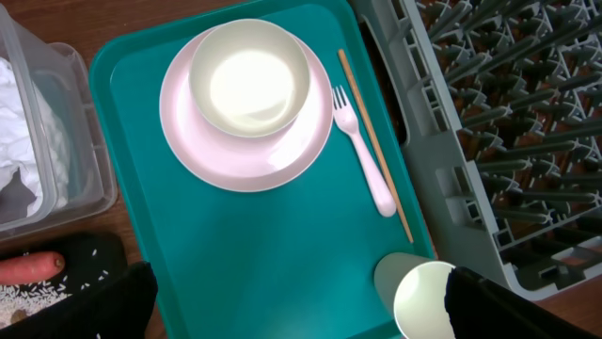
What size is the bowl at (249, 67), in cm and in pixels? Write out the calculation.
Physical size ≈ 12.6 cm
Edges: (189, 78), (309, 78)
Apparent size = 309 − 189 = 120 px
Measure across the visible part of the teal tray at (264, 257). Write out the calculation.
Physical size ≈ 30.0 cm
Edges: (133, 223), (396, 142)
Apparent size = √((396 − 133)² + (223 − 142)²) = 275 px
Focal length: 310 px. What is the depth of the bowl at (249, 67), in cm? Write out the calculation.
Depth = focal length × physical size / apparent size = 310 × 12.6 / 120 = 32.5 cm
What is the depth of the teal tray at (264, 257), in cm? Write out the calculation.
Depth = focal length × physical size / apparent size = 310 × 30.0 / 275 = 33.8 cm
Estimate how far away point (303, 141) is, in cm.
34.5
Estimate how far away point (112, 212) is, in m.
0.334
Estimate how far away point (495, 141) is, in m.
0.339
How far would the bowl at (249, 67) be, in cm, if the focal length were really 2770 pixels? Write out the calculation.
Depth = focal length × physical size / apparent size = 2770 × 12.6 / 120 = 290.9 cm
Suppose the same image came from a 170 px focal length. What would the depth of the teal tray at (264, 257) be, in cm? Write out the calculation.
Depth = focal length × physical size / apparent size = 170 × 30.0 / 275 = 18.5 cm
